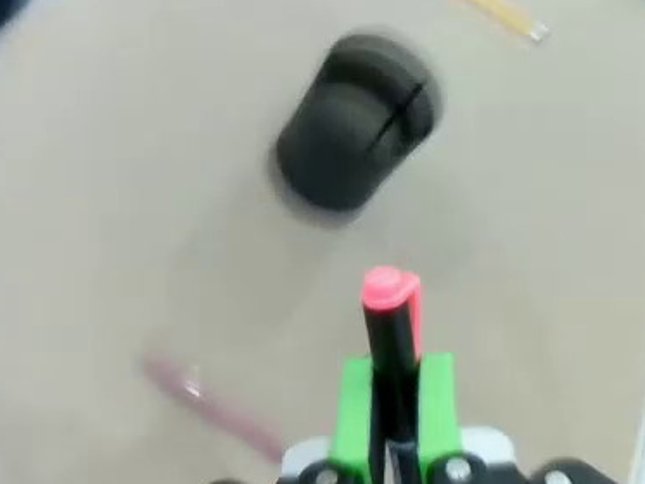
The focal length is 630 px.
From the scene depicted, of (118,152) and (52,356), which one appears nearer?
(52,356)

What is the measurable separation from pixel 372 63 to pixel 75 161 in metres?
0.208

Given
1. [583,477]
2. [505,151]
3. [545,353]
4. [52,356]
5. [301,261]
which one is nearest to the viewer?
[583,477]

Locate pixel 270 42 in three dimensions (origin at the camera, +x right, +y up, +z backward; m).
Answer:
(-0.043, 0.158, -0.481)

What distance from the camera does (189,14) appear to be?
1.520 ft

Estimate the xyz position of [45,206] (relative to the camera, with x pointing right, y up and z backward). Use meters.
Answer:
(-0.180, 0.022, -0.380)

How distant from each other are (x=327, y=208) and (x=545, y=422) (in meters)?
0.235

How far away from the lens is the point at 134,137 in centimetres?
41.6

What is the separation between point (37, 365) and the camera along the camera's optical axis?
1.137 ft

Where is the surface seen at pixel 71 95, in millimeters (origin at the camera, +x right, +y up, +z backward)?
(-178, 100, -409)

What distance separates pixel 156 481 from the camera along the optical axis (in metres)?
0.348

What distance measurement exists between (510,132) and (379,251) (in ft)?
0.615

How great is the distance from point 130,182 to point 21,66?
0.121m

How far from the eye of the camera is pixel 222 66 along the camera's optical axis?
18.06 inches

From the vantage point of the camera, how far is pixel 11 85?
39.4 cm

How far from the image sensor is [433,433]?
116mm

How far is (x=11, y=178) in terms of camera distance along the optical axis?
377mm

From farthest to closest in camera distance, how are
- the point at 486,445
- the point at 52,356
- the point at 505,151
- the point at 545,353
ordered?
1. the point at 505,151
2. the point at 545,353
3. the point at 52,356
4. the point at 486,445

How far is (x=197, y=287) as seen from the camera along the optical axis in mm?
398

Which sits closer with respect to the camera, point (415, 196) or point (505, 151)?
point (415, 196)

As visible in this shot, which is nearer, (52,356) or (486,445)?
(486,445)

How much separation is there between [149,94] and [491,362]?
319mm
